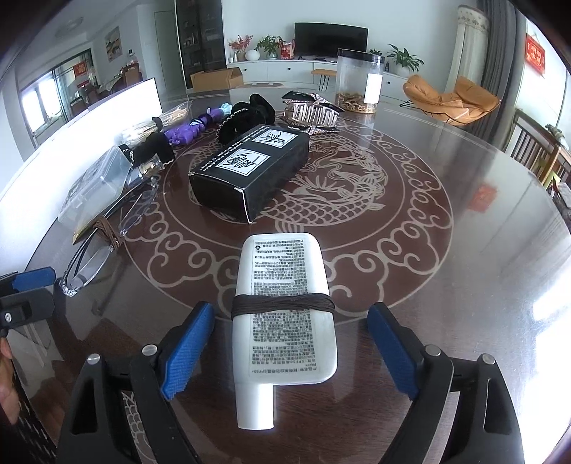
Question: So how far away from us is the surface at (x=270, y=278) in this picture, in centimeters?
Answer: 11.3 cm, roughly.

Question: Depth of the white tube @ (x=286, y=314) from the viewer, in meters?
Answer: 0.100 m or so.

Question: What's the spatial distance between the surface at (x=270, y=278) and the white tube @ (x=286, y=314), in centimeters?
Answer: 2.2 cm

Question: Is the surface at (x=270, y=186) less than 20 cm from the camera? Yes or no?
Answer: Yes

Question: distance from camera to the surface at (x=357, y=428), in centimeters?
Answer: Roughly 7.8 cm.

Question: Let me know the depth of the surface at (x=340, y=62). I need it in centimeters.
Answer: Around 28.1 cm.

